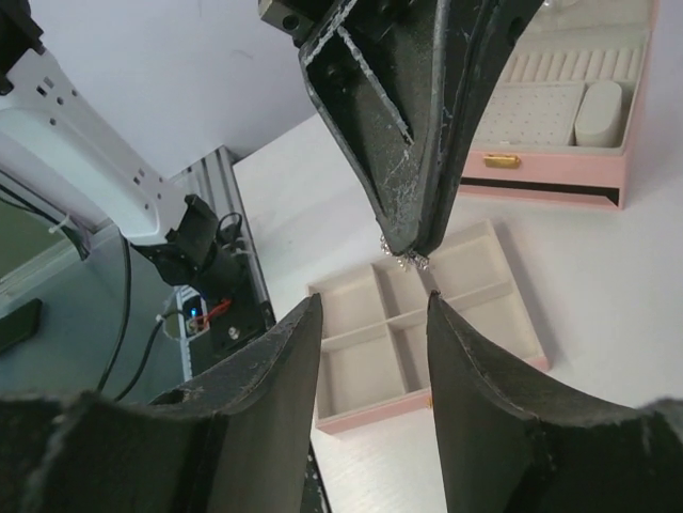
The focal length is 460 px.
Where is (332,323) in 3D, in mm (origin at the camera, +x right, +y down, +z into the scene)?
(-9, 75, 520)

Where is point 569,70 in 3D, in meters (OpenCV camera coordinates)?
(0.250, -0.204, 0.483)

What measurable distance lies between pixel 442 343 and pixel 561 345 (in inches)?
13.53

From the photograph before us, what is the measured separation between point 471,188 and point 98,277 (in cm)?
60.7

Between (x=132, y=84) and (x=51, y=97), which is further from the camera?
(x=132, y=84)

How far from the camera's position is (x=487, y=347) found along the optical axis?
9.9cm

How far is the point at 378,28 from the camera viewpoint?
0.519 feet

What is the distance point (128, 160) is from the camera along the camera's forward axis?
450mm

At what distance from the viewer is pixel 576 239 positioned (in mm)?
450

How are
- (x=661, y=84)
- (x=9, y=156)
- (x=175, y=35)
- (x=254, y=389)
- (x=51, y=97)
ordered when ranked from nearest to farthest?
(x=254, y=389) → (x=51, y=97) → (x=661, y=84) → (x=175, y=35) → (x=9, y=156)

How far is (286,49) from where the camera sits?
747mm

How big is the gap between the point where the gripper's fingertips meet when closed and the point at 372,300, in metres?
0.366

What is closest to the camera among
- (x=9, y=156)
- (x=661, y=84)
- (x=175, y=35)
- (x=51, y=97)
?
(x=51, y=97)

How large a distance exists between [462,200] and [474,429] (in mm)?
490

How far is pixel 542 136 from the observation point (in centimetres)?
44.2

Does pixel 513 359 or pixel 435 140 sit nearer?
pixel 513 359

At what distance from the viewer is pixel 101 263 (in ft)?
2.598

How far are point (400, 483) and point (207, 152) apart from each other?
64.8 cm

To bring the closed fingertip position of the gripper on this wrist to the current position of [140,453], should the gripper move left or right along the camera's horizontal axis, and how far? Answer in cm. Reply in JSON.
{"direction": "left", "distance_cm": 2.8}

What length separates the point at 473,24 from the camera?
0.443ft

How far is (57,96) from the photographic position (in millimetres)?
386

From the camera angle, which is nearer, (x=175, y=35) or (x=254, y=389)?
(x=254, y=389)

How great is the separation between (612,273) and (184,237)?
1.439ft

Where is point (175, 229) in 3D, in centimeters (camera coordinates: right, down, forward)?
(-17.6, -2.9, 50.6)

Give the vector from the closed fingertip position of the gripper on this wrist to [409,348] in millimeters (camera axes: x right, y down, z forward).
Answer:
(59, 76, 313)

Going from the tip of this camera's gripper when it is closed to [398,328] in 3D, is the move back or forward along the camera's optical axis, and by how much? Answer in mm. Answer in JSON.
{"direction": "forward", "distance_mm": 322}
